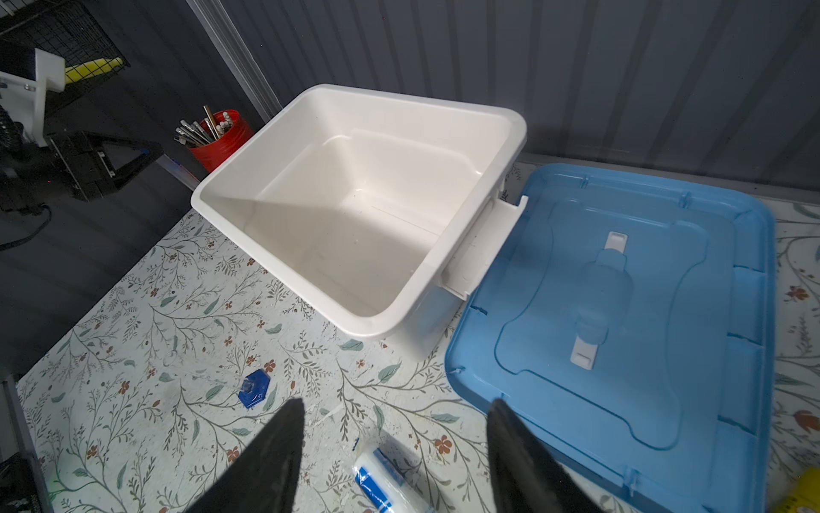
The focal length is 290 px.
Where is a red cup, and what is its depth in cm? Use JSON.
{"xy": [212, 154], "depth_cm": 47.2}
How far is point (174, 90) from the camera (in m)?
0.62
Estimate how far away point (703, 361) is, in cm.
26.0
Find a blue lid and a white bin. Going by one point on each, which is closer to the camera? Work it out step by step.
Blue lid: pixel (616, 330), depth ~ 29.3 cm
White bin: pixel (354, 196), depth ~ 52.4 cm
Depths: 29.3 < 52.4
Answer: blue lid
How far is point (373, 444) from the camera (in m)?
0.31
